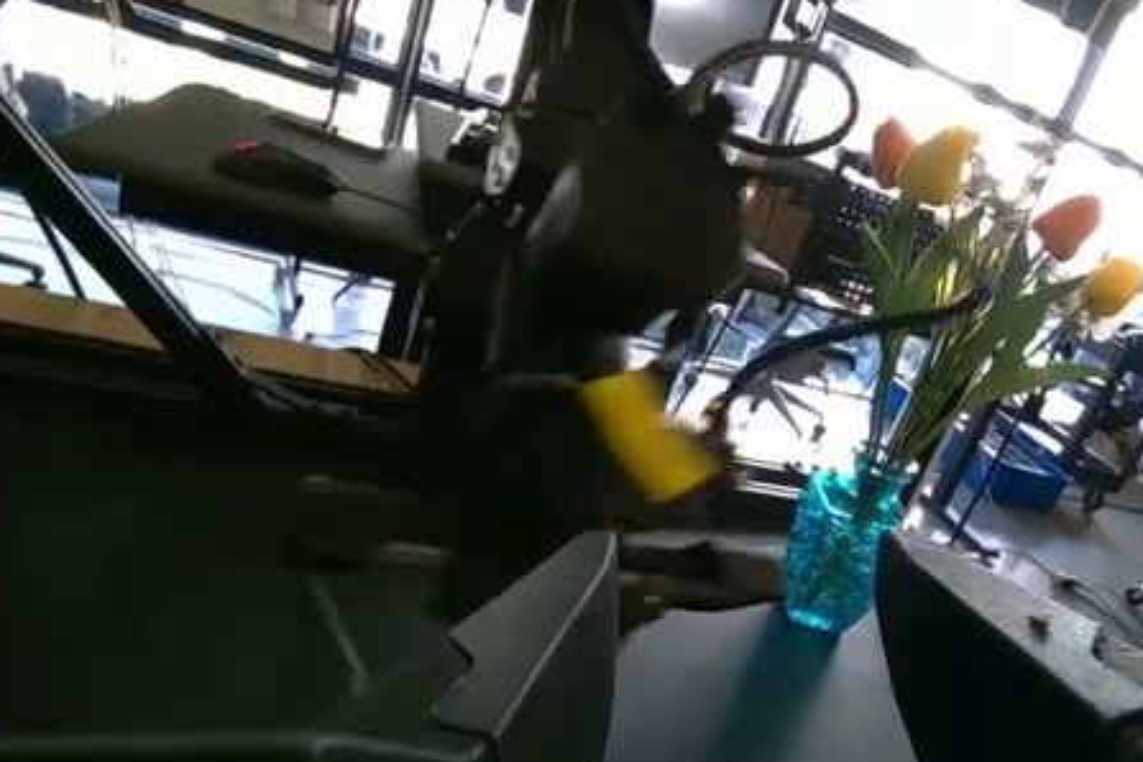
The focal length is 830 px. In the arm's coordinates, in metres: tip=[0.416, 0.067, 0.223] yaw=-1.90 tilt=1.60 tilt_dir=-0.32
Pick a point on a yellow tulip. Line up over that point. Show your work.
Yellow tulip: pixel (934, 164)
Going straight down, the gripper lands: below the picture
Error right in the picture ≈ 0.109 m
Error up in the picture ≈ 0.377 m
Picture right, in the arm's axes = (cos(yaw), sin(yaw)) = (cos(-1.90), sin(-1.90)) = (-0.323, -0.946)
Picture up, in the arm's axes = (-sin(yaw), cos(yaw)) = (0.946, -0.323)
Move = error right × picture right + error up × picture up = 0.109 × (-0.323, -0.946) + 0.377 × (0.946, -0.323) = (0.321, -0.225) m
New position = tip + move = (0.416, 0.067) + (0.321, -0.225) = (0.737, -0.158) m
Length of the move = √(0.321² + (-0.225)²) = 0.392 m
Lined up to begin with (within 0.02 m)? 0.392 ≥ 0.02, so no
